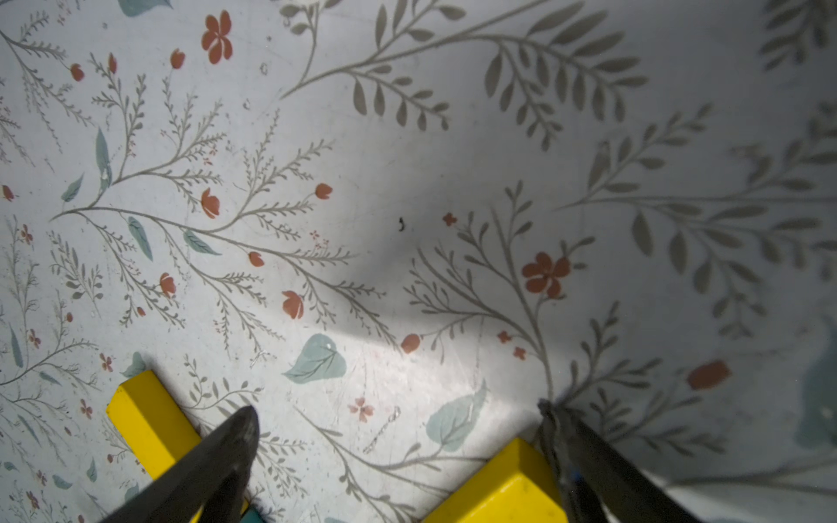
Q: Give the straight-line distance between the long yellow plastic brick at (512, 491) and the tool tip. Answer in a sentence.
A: The distance from the fingertips to the long yellow plastic brick at (512, 491) is 3.6 cm.
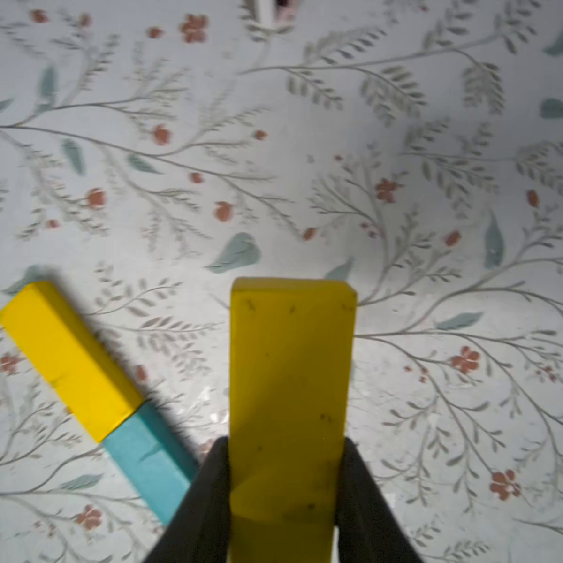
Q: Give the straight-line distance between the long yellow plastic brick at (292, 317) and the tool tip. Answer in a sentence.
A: The distance from the fingertips to the long yellow plastic brick at (292, 317) is 4.9 cm.
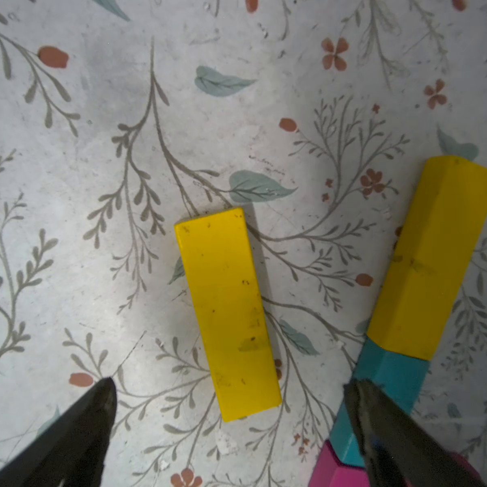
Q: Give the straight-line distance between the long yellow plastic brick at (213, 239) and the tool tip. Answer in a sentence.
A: The distance from the fingertips to the long yellow plastic brick at (213, 239) is 5.5 cm.
